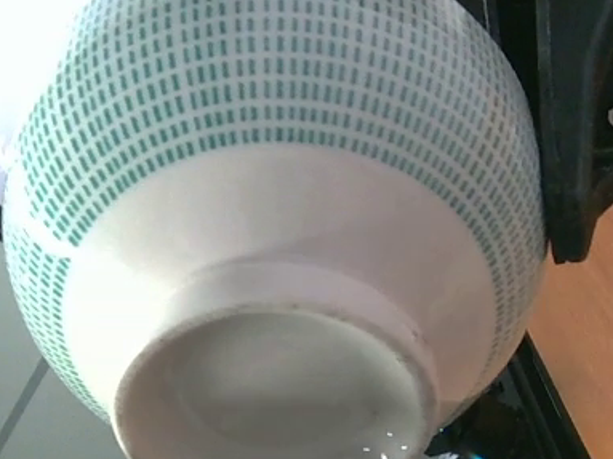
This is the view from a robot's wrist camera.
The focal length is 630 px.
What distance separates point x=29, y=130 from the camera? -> I'd estimate 0.107 m.
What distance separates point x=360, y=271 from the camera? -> I'd estimate 0.091 m.
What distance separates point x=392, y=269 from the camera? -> I'd estimate 0.094 m.
